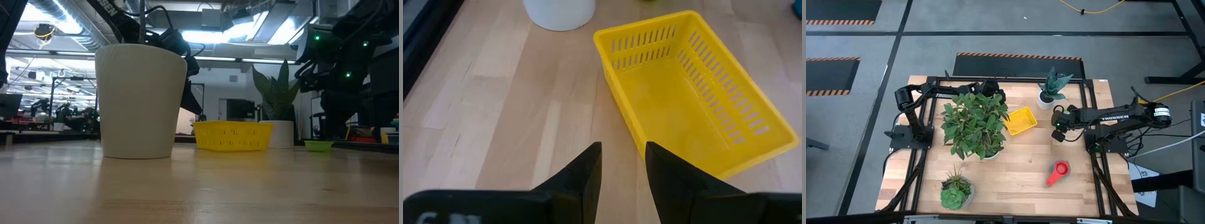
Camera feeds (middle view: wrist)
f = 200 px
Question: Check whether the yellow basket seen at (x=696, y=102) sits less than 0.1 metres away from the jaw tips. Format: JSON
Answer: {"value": false}

